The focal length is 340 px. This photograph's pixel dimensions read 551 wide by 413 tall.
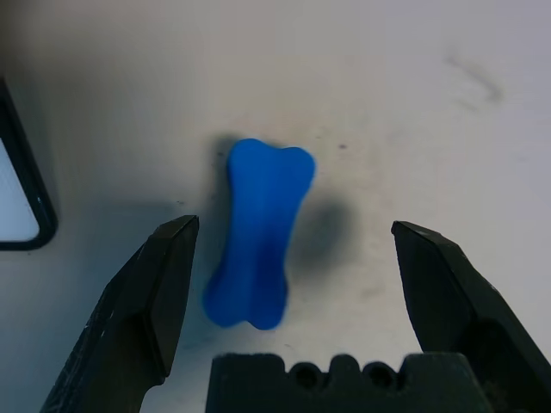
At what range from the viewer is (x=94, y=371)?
63 millimetres

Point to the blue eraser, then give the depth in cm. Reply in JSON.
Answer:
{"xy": [258, 231], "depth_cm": 13.5}

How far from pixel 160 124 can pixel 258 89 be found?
0.144ft

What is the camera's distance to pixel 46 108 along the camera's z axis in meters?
0.14

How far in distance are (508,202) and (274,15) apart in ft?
0.44

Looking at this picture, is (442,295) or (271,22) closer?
(442,295)

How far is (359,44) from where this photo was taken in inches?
5.93

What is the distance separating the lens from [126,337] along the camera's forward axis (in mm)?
73

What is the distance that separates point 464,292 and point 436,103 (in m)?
0.10

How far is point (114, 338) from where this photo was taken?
69 mm

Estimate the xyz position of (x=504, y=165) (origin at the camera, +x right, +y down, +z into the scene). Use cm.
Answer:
(10.6, -1.8, 15.1)

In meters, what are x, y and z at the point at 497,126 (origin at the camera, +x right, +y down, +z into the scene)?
(0.103, -0.036, 0.152)

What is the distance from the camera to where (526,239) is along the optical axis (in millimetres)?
148

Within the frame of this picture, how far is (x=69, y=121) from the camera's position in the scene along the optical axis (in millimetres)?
139

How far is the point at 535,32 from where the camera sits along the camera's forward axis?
0.16 meters

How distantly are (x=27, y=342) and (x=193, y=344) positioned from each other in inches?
2.48

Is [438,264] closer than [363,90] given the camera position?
Yes
